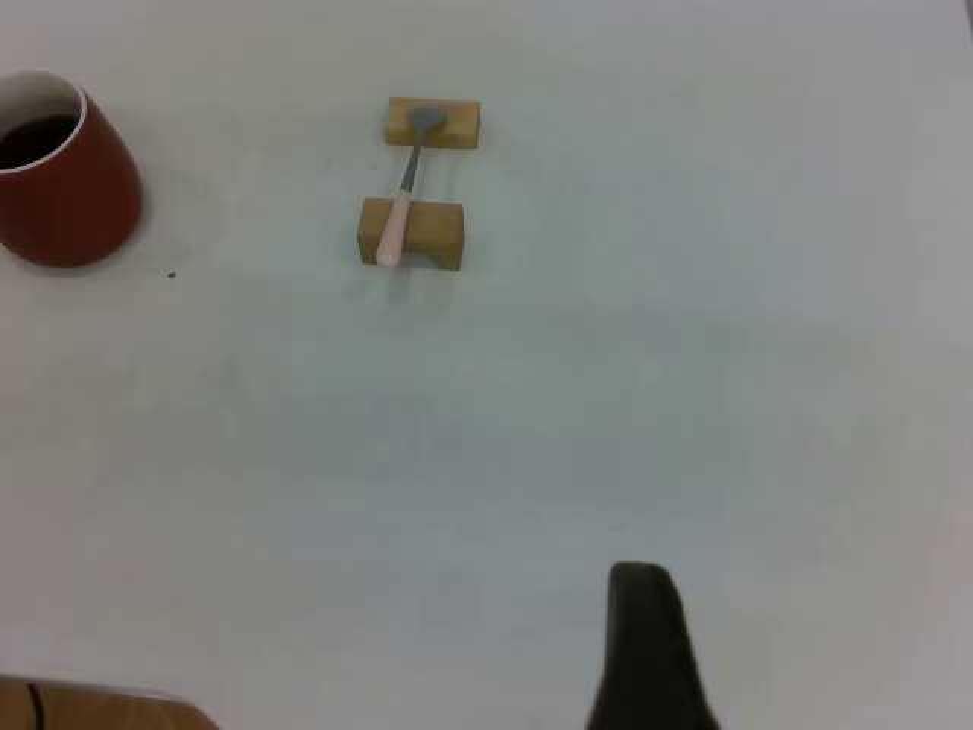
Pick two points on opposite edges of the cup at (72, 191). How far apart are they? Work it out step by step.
Physical span ≈ 10.7 cm
Endpoints: (72, 84), (72, 268)
Span in the image = 268 - 84 = 184 px
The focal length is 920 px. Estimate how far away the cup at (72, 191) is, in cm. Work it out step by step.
Depth = focal length × physical span / span in the image = 920 × 10.7 / 184 = 53.5 cm
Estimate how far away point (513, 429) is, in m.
0.515
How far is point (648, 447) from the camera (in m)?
0.511
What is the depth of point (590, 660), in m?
0.456
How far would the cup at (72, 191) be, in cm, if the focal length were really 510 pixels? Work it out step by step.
Depth = focal length × physical span / span in the image = 510 × 10.7 / 184 = 29.7 cm
